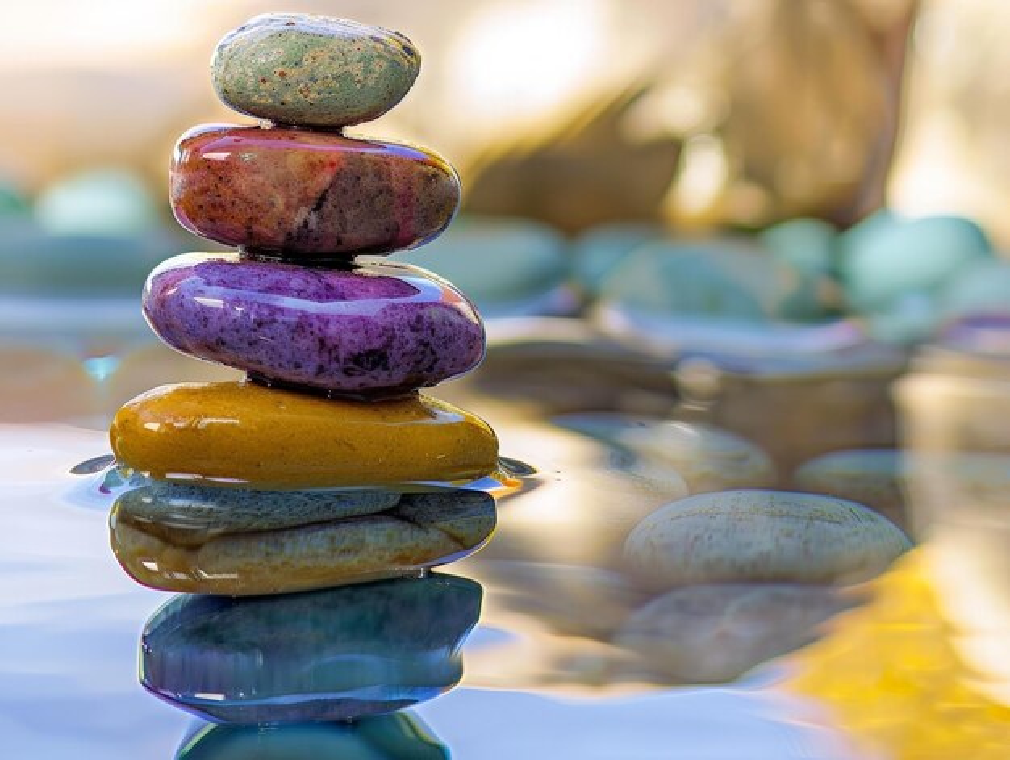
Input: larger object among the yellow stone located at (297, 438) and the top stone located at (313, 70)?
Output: yellow stone
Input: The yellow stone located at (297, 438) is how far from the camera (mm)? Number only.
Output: 402
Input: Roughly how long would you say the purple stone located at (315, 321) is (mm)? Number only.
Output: 71
